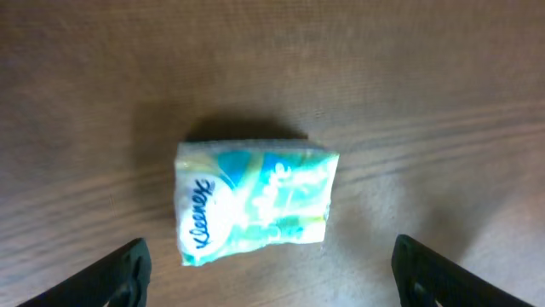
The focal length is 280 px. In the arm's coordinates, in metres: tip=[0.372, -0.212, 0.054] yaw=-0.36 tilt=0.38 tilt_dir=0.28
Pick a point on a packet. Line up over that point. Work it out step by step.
Packet: at (252, 196)
Going straight down, the gripper lands at: (248, 211)
Gap right in the picture ≈ 0.003 m
Gap up in the picture ≈ 0.007 m
Picture right, in the arm's axes = (cos(yaw), sin(yaw)) = (cos(-0.36), sin(-0.36)) = (0.936, -0.352)
Picture up, in the arm's axes = (-sin(yaw), cos(yaw)) = (0.352, 0.936)
Move = gap right × picture right + gap up × picture up = 0.003 × (0.936, -0.352) + 0.007 × (0.352, 0.936) = (0.005, 0.005) m
Goal = tip + move = (0.372, -0.212) + (0.005, 0.005) = (0.377, -0.207) m
Length of the move = √(0.005² + 0.005²) = 0.007 m
Lined up already (within 0.02 m)? 0.007 < 0.02, so yes
